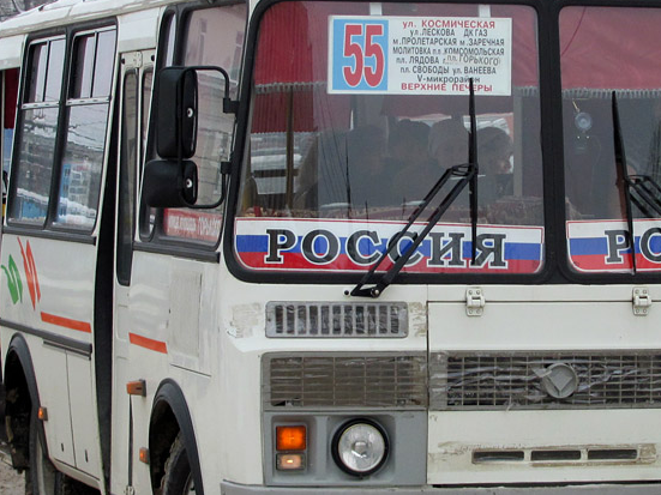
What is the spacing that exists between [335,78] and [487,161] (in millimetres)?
588

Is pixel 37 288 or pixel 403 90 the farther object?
pixel 37 288

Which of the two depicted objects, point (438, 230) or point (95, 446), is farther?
point (95, 446)

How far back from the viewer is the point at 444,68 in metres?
6.05

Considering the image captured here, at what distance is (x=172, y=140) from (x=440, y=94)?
92 cm

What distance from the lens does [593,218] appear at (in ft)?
19.9

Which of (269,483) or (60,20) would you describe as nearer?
(269,483)

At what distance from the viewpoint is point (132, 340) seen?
7.23 metres

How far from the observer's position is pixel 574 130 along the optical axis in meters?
6.10

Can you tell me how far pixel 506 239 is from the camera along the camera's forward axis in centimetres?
600

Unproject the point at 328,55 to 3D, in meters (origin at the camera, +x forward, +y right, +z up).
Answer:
(6.05, -0.01, 0.65)

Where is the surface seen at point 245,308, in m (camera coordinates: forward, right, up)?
(5.92, -0.28, -0.20)

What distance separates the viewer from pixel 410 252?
19.3 feet

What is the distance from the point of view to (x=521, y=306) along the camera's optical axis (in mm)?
5950

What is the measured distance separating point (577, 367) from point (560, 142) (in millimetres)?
775

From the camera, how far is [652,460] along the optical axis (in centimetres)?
603

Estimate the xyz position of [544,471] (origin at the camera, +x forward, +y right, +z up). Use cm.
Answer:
(596, 72, -75)

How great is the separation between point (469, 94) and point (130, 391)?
2.01m

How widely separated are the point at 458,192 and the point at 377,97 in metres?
0.42

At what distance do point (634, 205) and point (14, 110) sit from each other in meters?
4.37

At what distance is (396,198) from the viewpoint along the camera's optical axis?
6.00 meters
